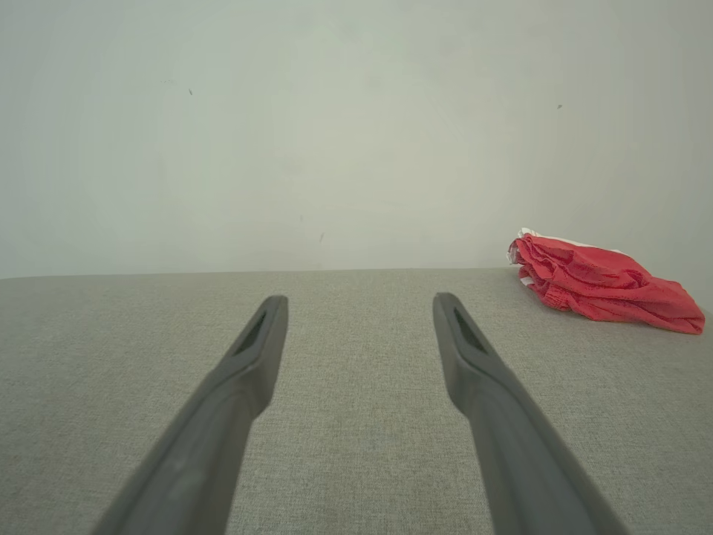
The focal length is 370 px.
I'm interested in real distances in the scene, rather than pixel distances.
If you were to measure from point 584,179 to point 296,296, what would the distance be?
0.502 m

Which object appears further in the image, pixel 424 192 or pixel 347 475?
pixel 424 192

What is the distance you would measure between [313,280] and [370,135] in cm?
27.0

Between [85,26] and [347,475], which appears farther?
[85,26]

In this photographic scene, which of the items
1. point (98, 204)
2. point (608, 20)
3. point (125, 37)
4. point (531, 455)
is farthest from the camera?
point (98, 204)

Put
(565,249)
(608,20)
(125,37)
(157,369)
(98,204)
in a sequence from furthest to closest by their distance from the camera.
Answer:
(98,204) > (125,37) > (608,20) > (565,249) > (157,369)

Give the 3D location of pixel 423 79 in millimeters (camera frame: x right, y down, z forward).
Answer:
(103, -284, 560)

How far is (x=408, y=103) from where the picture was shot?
1.880 feet

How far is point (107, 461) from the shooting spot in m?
0.230

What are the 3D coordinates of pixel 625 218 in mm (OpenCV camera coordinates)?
(458, -85, 590)

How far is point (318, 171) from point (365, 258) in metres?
0.170

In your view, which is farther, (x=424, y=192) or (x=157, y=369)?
(x=424, y=192)

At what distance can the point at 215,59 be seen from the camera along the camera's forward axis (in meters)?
0.582

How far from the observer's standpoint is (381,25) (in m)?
0.544

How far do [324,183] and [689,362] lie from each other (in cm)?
53.3

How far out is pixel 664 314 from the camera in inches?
12.76

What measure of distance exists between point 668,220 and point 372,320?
1.886 ft

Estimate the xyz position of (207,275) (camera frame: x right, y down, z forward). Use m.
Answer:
(-0.204, 0.011, 0.507)

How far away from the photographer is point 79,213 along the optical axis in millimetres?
691

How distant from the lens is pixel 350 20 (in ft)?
1.795

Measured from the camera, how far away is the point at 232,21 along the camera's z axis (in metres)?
0.563

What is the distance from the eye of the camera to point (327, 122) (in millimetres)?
595
